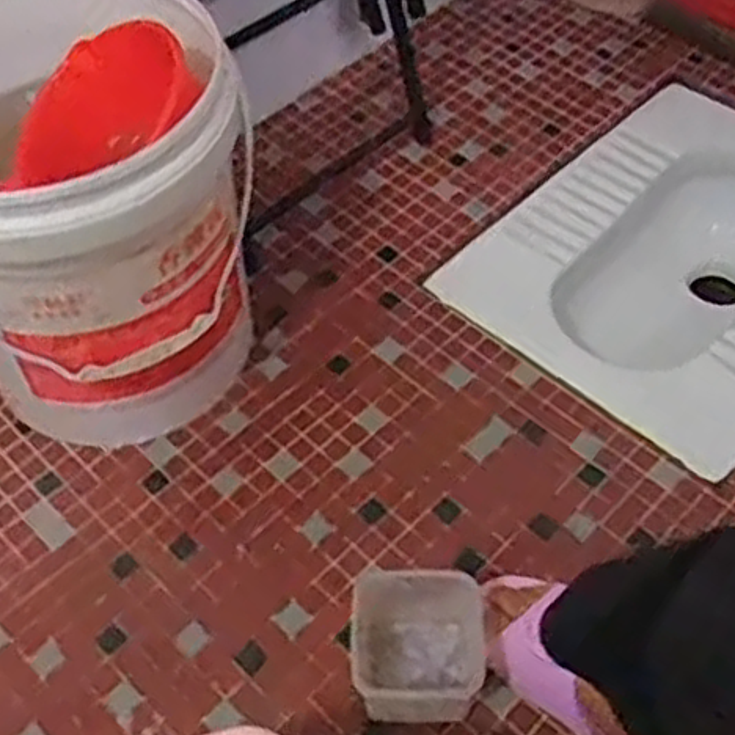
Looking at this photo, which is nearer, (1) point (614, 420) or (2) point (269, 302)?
(1) point (614, 420)

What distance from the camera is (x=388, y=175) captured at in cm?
121.5

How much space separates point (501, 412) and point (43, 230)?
1.591 feet

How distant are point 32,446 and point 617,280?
2.394 ft

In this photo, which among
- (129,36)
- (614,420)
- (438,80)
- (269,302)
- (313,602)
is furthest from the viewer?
(438,80)

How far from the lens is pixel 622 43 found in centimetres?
131.1

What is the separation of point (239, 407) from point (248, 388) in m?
0.023

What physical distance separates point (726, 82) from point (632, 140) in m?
0.188

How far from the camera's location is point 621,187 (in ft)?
3.972

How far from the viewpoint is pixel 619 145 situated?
1213 millimetres

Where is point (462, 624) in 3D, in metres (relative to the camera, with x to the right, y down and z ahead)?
(0.081, 0.218, 0.860)

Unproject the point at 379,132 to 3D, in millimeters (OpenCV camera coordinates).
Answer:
(15, -292, 1249)

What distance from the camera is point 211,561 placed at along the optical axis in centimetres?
92.5

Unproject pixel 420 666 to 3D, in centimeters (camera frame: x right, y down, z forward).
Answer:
(4.4, 24.9, 84.4)

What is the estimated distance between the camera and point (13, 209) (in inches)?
28.59

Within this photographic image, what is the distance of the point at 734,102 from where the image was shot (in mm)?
1263

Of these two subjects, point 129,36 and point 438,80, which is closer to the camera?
point 129,36

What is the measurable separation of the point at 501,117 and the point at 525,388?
1.300ft

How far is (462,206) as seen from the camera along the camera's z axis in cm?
118.7

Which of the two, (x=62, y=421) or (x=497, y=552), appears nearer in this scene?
(x=497, y=552)

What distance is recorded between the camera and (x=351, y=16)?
1244mm

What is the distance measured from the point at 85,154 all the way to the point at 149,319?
15.5cm

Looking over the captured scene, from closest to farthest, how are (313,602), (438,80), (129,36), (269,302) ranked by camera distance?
(129,36) → (313,602) → (269,302) → (438,80)
